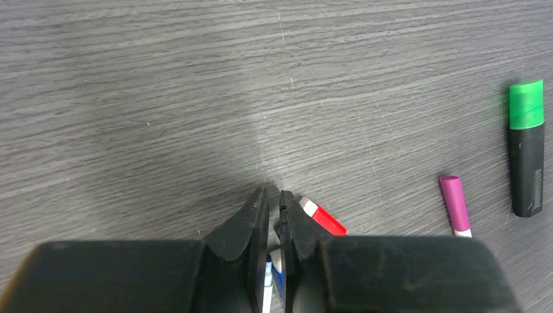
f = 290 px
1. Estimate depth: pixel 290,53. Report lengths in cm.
That's 15.1cm.
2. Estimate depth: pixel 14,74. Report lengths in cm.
Roughly 11.0cm from the viewpoint.
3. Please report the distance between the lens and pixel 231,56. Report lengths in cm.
Its depth is about 14.0cm.
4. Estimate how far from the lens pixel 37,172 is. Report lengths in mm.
That's 115mm.
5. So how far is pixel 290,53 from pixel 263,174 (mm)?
About 64mm apart.
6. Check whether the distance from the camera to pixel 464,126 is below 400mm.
Yes
